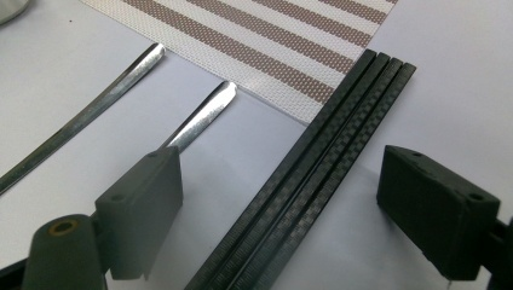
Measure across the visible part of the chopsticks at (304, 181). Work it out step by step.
Physical size: about 2.3 cm
Edges: (280, 163), (328, 200)
Size in the image = sqrt((328 - 280)^2 + (200 - 163)^2) = 61 px
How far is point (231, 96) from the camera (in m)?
0.124
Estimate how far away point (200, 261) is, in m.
0.092
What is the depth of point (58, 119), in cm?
12.2
